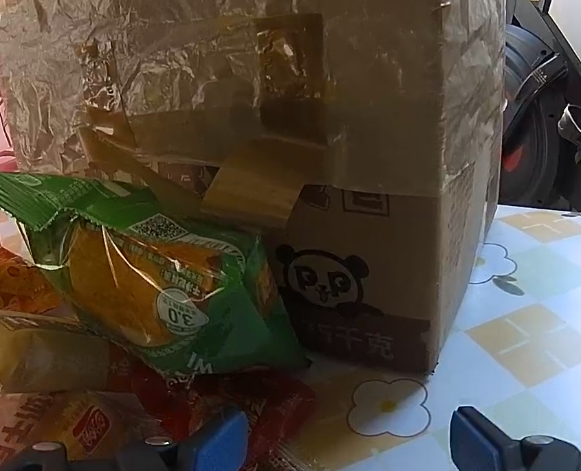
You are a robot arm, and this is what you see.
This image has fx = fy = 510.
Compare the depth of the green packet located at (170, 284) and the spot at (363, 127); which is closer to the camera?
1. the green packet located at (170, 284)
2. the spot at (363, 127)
1
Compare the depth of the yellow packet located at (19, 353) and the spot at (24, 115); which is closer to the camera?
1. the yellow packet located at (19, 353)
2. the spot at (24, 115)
1
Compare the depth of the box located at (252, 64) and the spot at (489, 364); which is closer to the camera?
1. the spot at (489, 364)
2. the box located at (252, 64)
2
